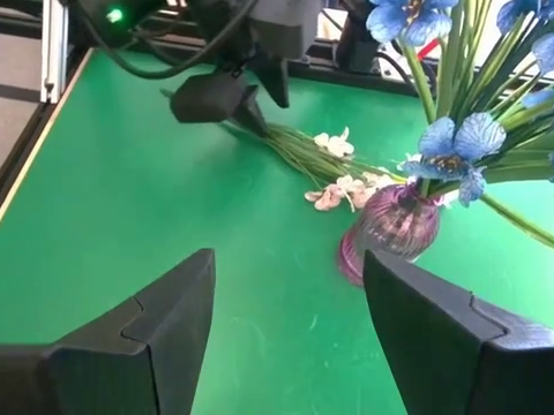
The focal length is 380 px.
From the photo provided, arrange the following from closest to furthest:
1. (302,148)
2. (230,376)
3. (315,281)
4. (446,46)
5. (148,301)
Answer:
(148,301) < (446,46) < (230,376) < (315,281) < (302,148)

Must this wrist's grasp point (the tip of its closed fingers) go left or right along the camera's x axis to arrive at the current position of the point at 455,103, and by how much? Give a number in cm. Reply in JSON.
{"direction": "right", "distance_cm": 8.8}

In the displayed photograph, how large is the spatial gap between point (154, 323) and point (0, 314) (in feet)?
1.07

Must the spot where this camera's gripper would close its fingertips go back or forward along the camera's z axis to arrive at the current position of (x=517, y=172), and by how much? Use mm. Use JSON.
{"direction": "forward", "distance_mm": 90}

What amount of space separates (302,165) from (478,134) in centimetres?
25.8

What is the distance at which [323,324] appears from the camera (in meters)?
0.34

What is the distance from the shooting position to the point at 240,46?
330 millimetres

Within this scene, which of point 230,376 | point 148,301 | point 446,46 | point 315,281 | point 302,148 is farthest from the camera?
point 302,148

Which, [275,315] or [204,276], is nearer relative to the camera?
[204,276]

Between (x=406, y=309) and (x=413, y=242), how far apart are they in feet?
0.76

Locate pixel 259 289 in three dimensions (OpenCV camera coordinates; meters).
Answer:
(-0.017, 0.077, 0.351)

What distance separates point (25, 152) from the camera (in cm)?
38.9

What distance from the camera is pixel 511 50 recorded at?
0.609ft

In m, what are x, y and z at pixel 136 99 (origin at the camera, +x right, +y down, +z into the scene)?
(-0.174, -0.134, 0.454)

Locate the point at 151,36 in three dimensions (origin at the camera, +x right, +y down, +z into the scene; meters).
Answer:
(-0.172, -0.235, 0.502)

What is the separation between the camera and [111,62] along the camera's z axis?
48.2 cm

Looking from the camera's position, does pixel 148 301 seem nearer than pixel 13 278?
Yes

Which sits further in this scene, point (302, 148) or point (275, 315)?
point (302, 148)

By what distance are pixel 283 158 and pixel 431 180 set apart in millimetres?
204

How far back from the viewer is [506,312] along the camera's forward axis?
6.9 cm

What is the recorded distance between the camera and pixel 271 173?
425 millimetres

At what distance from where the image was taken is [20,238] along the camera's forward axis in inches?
13.38

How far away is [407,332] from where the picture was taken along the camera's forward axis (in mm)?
83

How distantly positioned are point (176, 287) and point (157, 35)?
0.52m

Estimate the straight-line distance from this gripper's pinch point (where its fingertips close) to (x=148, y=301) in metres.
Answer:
0.05

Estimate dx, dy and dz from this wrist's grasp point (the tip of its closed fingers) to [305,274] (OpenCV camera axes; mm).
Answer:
(20, 48, 256)

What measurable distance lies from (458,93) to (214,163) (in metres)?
0.28
